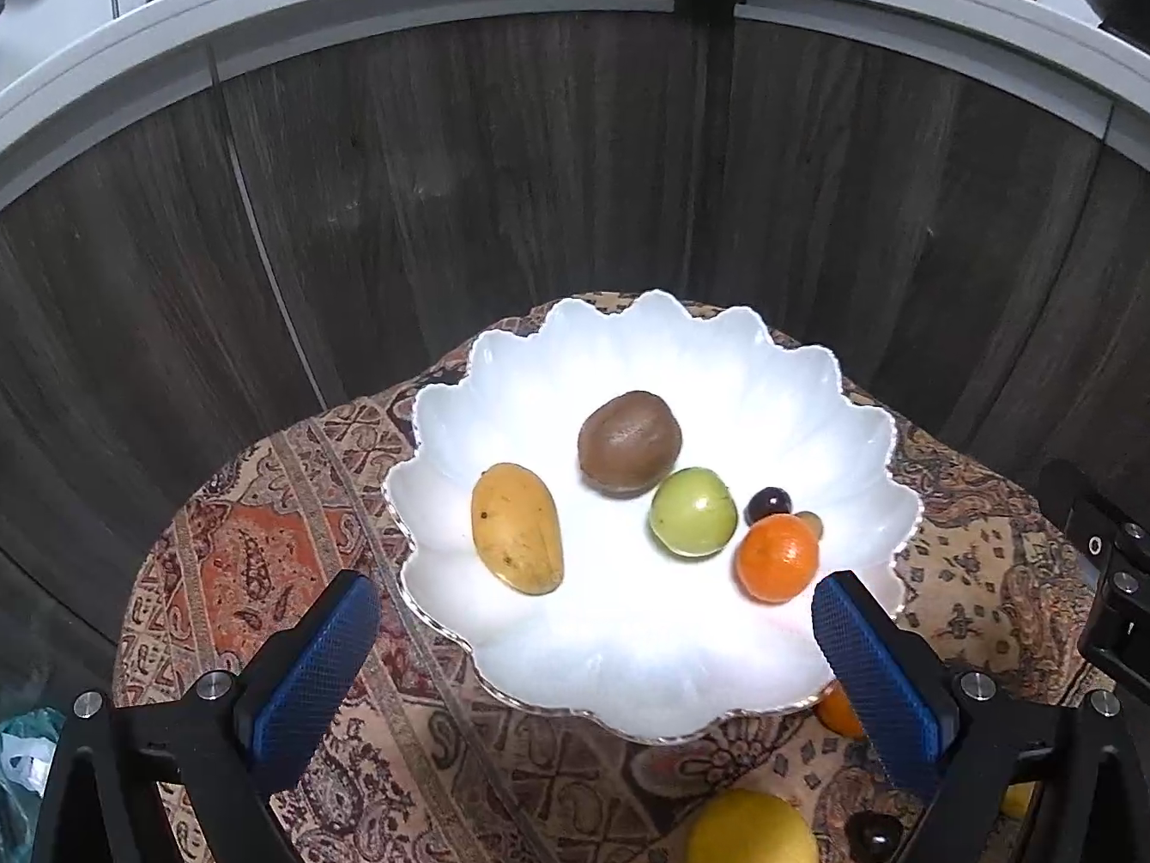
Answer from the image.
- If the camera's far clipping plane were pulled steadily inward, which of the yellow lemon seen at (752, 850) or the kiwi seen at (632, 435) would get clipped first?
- The kiwi.
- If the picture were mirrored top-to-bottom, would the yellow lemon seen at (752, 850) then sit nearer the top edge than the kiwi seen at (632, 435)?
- Yes.
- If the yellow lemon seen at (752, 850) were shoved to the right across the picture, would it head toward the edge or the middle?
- The edge.
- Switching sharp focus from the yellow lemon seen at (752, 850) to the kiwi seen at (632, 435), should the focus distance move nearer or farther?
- Farther.
